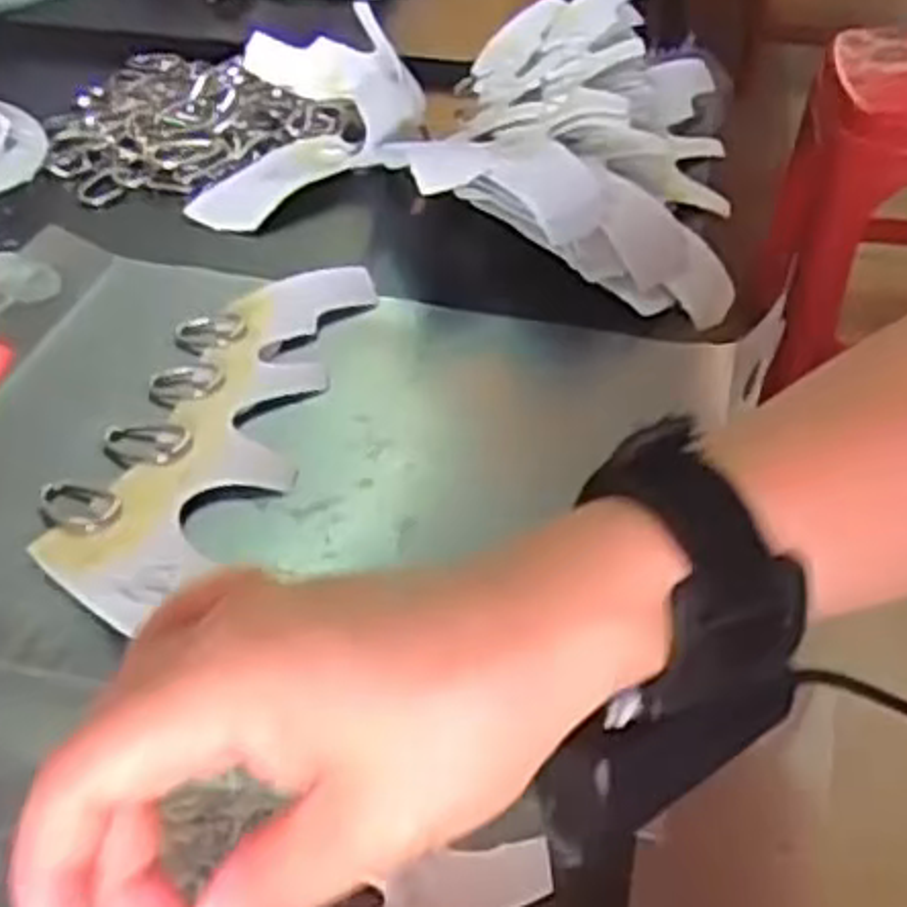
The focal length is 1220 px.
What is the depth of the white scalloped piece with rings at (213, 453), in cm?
44.5
